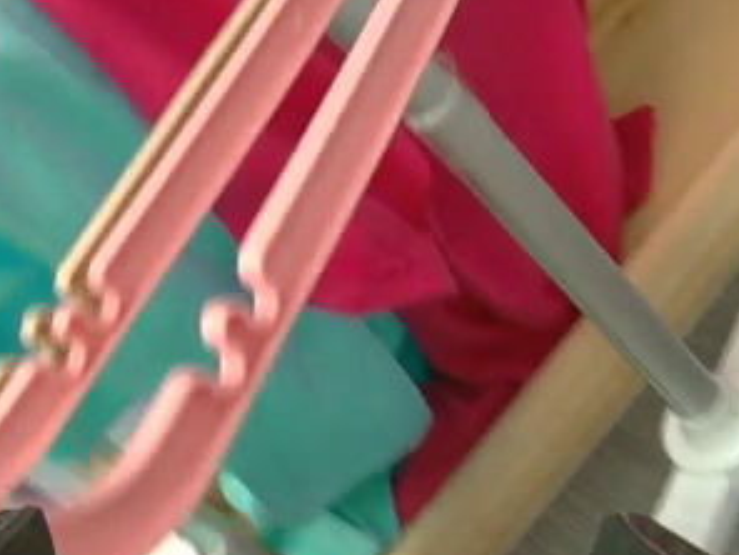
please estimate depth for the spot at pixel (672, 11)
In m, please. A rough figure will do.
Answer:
0.76
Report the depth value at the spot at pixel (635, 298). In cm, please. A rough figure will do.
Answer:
46
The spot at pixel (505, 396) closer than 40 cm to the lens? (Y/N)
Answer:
N
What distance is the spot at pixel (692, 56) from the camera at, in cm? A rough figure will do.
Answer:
72
